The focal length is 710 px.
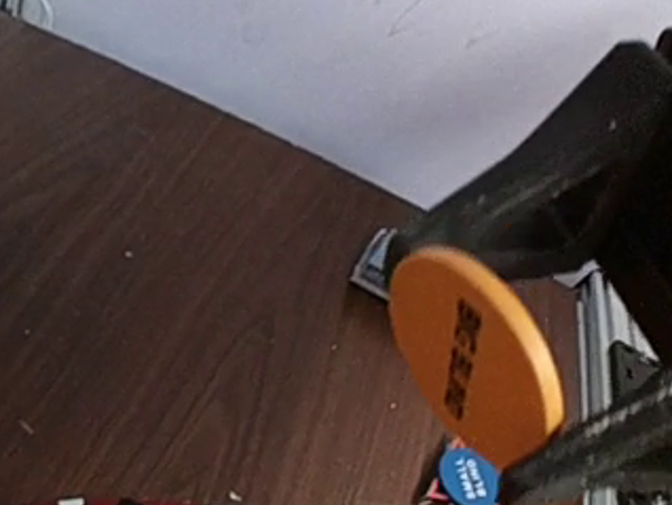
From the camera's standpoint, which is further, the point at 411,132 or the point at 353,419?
the point at 411,132

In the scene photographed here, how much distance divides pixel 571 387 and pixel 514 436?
0.502m

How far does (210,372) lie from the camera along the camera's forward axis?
445 mm

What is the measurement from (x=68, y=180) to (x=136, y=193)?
55 mm

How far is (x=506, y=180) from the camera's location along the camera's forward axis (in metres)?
0.146

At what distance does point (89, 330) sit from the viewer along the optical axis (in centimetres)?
42.8

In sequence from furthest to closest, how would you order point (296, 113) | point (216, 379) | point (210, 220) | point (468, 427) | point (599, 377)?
point (296, 113) > point (599, 377) > point (210, 220) > point (216, 379) > point (468, 427)

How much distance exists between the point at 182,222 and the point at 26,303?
0.505 feet

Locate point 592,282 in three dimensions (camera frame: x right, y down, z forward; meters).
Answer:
(0.274, 0.031, 0.728)

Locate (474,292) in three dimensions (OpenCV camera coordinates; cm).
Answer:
(2.4, 0.7, 12.4)

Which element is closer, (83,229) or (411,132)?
(83,229)

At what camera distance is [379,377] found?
0.505 metres

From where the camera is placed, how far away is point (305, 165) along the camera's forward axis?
2.211ft

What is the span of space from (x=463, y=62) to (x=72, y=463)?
0.510 meters

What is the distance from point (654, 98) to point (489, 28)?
537mm

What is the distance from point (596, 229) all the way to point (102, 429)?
30.4cm

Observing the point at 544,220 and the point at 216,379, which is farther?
the point at 216,379

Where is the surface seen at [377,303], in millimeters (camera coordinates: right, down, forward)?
(33, 40, 566)

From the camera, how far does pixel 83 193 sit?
20.44 inches

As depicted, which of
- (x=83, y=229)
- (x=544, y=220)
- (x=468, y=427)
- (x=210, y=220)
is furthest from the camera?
(x=210, y=220)

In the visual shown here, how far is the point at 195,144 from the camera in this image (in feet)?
2.061

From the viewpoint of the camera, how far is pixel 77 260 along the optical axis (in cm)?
46.5

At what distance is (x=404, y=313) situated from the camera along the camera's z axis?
0.149 metres
